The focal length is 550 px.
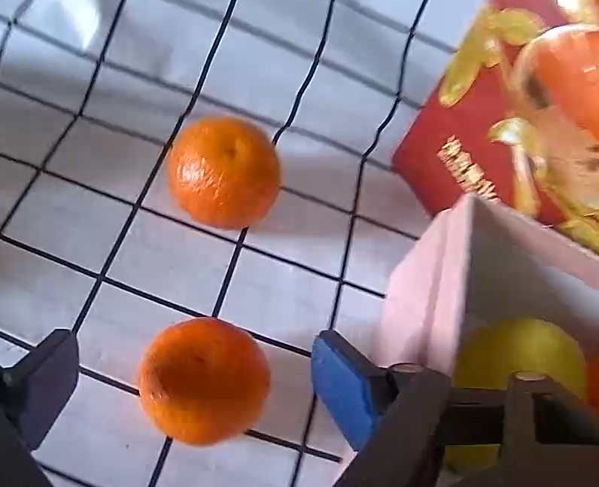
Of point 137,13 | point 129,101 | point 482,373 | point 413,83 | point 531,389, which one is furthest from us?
point 413,83

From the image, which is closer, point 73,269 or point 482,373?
point 482,373

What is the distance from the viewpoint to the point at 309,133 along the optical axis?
0.276 meters

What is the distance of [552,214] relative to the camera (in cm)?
22.8

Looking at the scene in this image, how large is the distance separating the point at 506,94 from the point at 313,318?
126 millimetres

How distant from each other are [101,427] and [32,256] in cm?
7.5

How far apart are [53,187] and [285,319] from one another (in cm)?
11.4

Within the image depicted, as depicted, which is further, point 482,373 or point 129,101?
point 129,101

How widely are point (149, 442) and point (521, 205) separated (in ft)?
0.599

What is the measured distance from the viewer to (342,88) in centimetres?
26.6

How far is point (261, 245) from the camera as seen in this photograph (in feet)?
0.798

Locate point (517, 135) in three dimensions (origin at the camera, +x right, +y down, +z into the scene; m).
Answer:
(0.096, -0.045, 0.228)

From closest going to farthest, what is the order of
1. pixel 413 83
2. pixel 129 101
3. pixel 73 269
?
pixel 73 269 → pixel 129 101 → pixel 413 83

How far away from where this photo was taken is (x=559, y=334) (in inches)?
7.43

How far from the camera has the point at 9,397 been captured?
0.087 m

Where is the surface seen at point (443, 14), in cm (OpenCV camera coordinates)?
(7.9, -11.6, 27.0)

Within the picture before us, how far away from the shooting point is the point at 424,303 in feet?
0.643

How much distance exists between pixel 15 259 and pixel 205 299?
0.078 metres

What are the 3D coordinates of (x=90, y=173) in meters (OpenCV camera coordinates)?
(-0.092, -0.031, 0.235)

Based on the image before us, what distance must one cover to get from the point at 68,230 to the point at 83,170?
1.31 inches

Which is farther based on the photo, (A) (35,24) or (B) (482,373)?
(A) (35,24)

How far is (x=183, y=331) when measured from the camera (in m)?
0.176

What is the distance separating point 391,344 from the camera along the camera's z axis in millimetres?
211
